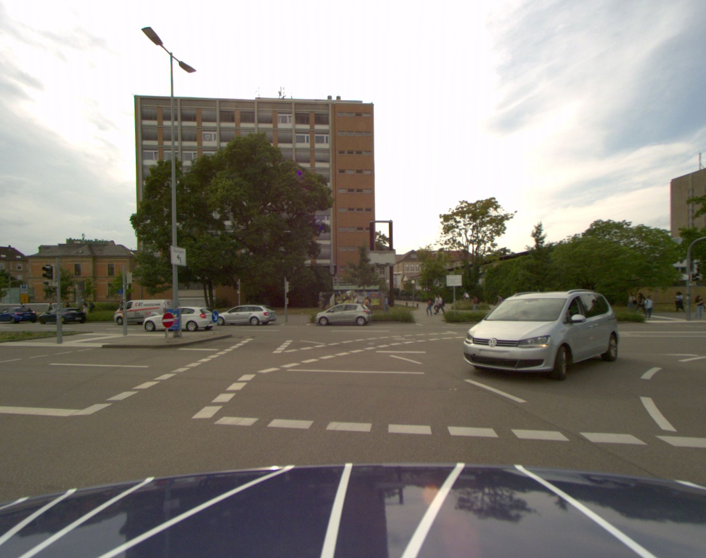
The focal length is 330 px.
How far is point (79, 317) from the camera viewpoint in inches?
1114

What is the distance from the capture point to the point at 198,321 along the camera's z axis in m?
18.2

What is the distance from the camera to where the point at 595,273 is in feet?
91.6

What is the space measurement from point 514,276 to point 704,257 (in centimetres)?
1688

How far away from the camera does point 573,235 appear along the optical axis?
30.1 m

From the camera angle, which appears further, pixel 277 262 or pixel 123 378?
pixel 277 262

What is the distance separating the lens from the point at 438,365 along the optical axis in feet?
27.5

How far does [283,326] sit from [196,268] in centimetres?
1295

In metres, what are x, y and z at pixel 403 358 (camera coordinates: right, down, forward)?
(1.44, 2.31, 9.43)

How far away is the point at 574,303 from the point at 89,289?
5855cm

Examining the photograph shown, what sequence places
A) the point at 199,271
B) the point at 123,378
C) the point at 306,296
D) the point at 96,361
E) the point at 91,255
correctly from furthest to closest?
the point at 91,255
the point at 306,296
the point at 199,271
the point at 96,361
the point at 123,378

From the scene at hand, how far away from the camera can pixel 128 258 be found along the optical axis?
70161 millimetres

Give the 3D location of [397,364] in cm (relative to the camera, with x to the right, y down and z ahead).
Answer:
(116, 224, 853)

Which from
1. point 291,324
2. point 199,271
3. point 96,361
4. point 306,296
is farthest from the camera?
point 306,296

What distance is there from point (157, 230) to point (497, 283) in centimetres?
4027

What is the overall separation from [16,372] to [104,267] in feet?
249

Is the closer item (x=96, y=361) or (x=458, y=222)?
(x=96, y=361)

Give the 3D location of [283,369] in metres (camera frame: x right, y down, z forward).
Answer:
(-1.73, 2.26, 8.10)

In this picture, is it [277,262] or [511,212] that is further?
[511,212]

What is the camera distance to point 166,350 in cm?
1151

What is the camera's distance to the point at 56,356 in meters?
10.9

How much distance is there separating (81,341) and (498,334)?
17.4 m

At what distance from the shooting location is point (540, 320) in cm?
795
